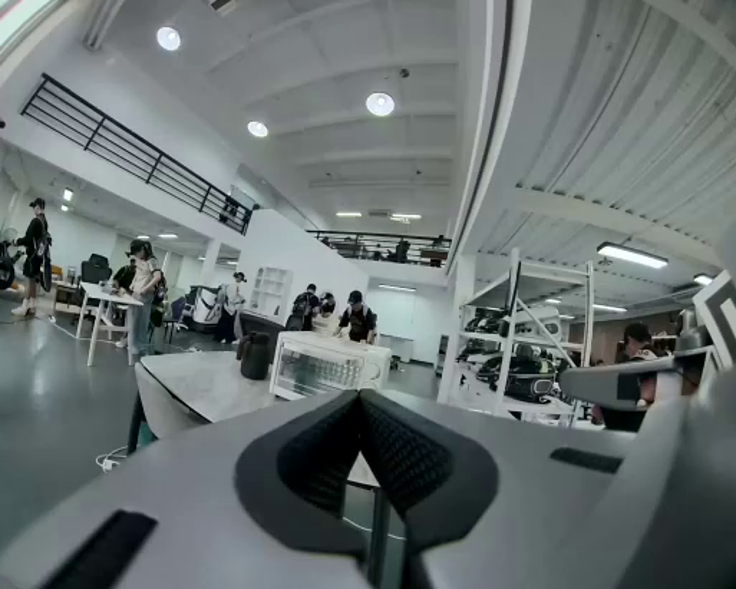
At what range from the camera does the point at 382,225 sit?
7.690 metres

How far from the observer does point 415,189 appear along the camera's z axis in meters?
6.511

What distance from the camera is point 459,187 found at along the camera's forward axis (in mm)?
5289

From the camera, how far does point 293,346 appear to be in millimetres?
770

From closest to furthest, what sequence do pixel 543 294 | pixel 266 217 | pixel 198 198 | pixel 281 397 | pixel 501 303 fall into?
pixel 281 397 < pixel 543 294 < pixel 501 303 < pixel 198 198 < pixel 266 217

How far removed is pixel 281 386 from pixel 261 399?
9.3cm

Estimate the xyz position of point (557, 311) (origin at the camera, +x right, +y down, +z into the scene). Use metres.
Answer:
(1.318, 0.129, 1.249)

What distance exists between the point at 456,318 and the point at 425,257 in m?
3.133

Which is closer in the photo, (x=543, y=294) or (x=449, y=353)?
(x=543, y=294)

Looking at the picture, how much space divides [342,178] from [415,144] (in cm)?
266.8

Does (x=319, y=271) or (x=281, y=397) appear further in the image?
(x=319, y=271)

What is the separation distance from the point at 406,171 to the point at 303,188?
367.1cm

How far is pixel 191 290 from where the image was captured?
13.174ft

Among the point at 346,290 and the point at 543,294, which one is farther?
the point at 346,290

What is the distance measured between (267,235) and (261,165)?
2.323 metres

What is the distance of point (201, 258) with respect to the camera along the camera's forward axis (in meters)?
5.275

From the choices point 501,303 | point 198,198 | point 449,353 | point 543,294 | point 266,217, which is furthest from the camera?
point 266,217

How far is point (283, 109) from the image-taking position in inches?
165.80

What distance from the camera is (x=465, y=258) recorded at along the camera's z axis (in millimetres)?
3269

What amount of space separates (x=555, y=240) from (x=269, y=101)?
667.1 cm

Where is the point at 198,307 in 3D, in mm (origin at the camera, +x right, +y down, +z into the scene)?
(-3649, 307, 3932)

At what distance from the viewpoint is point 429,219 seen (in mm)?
7412

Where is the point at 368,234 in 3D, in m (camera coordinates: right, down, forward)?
(0.009, -1.819, 6.372)
